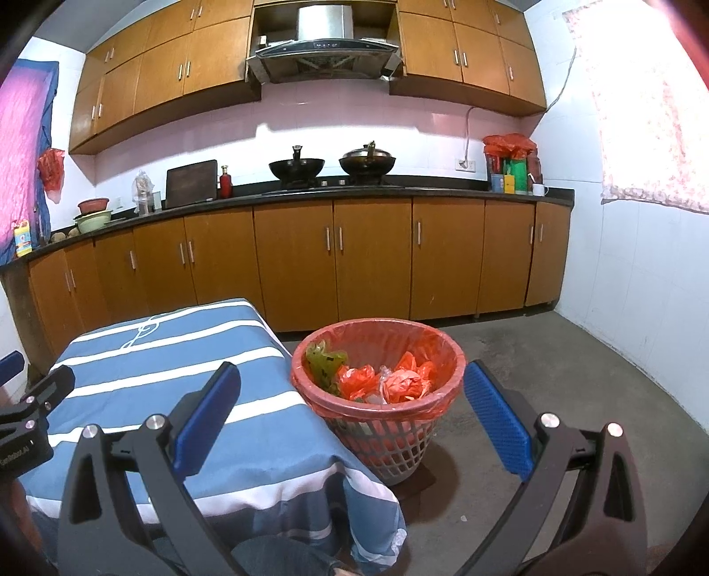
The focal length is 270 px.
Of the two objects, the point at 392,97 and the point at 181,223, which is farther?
the point at 392,97

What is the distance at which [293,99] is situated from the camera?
1.487 meters

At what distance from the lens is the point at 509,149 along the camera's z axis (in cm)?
146.5

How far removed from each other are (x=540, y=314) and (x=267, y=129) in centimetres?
223.5

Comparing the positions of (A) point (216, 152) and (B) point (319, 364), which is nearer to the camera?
(B) point (319, 364)

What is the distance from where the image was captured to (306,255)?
1.284 meters

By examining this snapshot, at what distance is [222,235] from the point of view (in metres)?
1.205

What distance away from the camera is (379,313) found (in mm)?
1425

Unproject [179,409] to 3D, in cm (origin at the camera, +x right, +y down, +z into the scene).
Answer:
(-6.0, 4.1, 7.4)

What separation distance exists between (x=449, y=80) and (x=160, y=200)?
6.706 feet

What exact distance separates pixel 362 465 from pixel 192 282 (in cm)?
131.9

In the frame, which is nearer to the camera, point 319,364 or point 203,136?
point 319,364

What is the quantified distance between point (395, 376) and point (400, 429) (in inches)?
3.28

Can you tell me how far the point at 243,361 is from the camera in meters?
0.416

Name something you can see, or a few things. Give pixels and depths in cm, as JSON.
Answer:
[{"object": "green scrap", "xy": [326, 359], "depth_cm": 43.5}, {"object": "red trash basket", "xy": [443, 350], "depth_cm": 46.7}]

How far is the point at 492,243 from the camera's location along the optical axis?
4.387 feet

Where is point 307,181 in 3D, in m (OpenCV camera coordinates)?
(-0.255, -0.601, 1.424)

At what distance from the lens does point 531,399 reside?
872 mm
